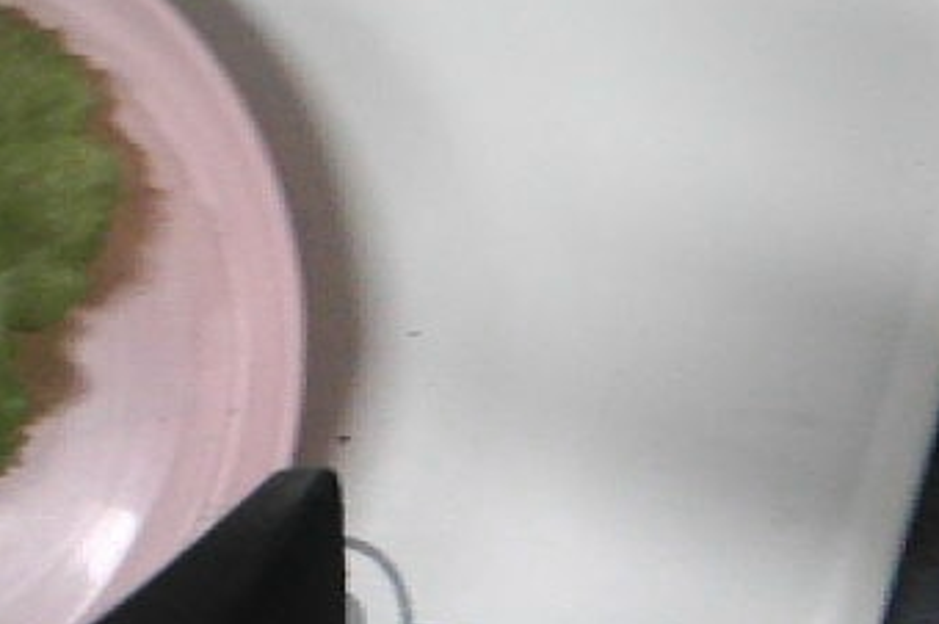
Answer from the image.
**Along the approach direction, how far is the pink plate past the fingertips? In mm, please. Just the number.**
150

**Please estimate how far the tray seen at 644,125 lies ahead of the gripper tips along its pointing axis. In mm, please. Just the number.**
174

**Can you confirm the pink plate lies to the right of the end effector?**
no

